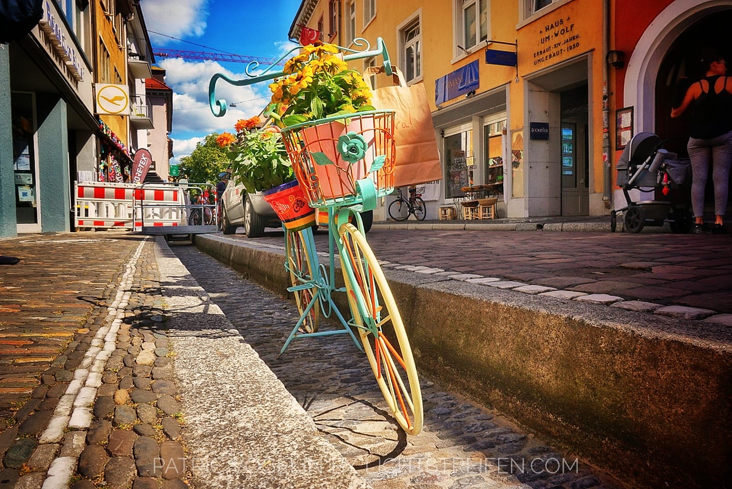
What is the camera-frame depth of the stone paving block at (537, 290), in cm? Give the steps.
Opposite edges: (515, 287), (553, 290)
True span parallel to the image plane ≈ 17.5 cm
Apparent span = √((553 - 515)² + (290 - 287)²) = 38 px
Focal length ≈ 540 px
Distance = focal length · true span / apparent span = 540 · 17.5 / 38 = 248.7 cm
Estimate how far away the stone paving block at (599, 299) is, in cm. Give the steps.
Opposite edges: (574, 298), (623, 298)
True span parallel to the image plane ≈ 19.4 cm
Apparent span = 623 - 574 = 49 px
Distance = focal length · true span / apparent span = 540 · 19.4 / 49 = 213.8 cm
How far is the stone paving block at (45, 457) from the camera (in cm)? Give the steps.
Opposite edges: (50, 443), (33, 471)
True span parallel to the image plane ≈ 7.8 cm
Apparent span = √((50 - 33)² + (471 - 443)²) = 33 px
Distance = focal length · true span / apparent span = 540 · 7.8 / 33 = 127.6 cm
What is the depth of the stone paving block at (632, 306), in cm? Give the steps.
Opposite edges: (612, 304), (659, 307)
True span parallel to the image plane ≈ 16.9 cm
Apparent span = √((659 - 612)² + (307 - 304)²) = 47 px
Distance = focal length · true span / apparent span = 540 · 16.9 / 47 = 194.2 cm
